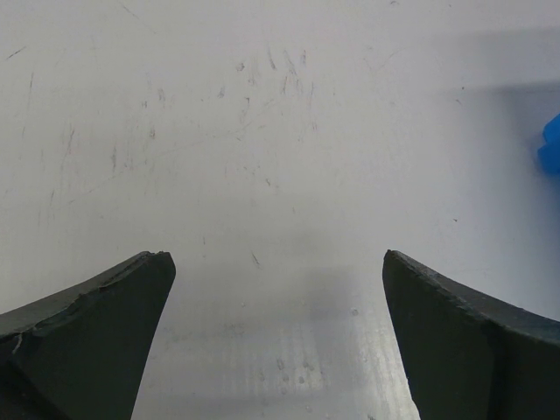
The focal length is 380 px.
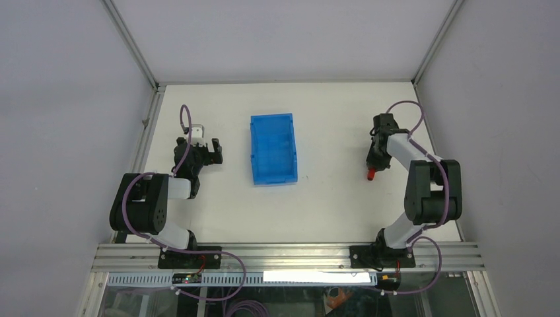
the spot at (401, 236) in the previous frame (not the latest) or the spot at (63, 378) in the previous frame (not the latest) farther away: The spot at (401, 236) in the previous frame (not the latest)
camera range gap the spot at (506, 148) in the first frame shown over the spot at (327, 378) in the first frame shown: 35 millimeters
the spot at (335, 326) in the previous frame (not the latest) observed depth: 187 millimeters
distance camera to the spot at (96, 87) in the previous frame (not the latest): 226 millimeters
